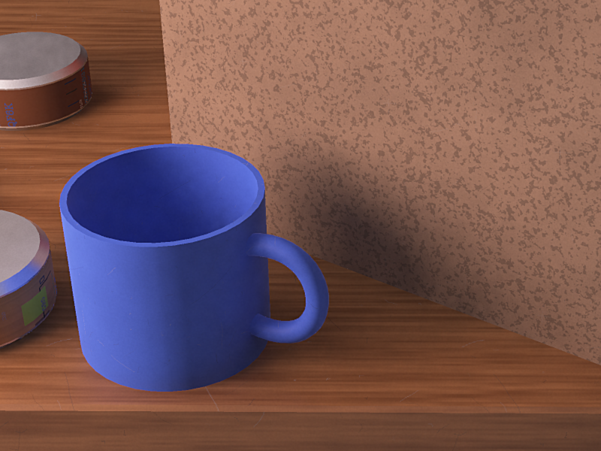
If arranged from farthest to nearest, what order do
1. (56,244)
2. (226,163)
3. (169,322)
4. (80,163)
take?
1. (80,163)
2. (56,244)
3. (226,163)
4. (169,322)

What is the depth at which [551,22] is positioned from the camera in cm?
46.4

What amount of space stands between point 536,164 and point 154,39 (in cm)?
42.9

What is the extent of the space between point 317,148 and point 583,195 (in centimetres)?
13.9

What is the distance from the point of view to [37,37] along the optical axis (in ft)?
2.540

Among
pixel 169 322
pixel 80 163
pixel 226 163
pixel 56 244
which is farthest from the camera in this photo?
pixel 80 163

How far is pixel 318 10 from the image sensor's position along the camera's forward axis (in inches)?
20.94

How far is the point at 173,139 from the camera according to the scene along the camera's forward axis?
632mm

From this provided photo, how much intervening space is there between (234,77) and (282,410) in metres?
0.174

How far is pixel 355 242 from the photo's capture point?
58.4cm

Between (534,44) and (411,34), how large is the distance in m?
0.059

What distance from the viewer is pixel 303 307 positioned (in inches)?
22.35

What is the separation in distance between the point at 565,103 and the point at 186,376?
7.88 inches

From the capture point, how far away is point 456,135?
517mm

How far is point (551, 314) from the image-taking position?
0.530 m

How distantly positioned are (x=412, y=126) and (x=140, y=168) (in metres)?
0.130

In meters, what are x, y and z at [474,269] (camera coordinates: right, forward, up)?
(0.081, 0.545, -0.021)

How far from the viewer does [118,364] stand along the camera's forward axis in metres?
0.515

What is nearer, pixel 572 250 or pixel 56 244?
pixel 572 250

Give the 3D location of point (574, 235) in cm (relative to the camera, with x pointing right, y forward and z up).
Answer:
(11.8, 50.3, -0.4)

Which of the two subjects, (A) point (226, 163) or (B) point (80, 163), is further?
(B) point (80, 163)

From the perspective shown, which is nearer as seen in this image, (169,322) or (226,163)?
(169,322)

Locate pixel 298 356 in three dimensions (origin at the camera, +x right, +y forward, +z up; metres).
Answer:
(-0.001, 0.535, -0.060)
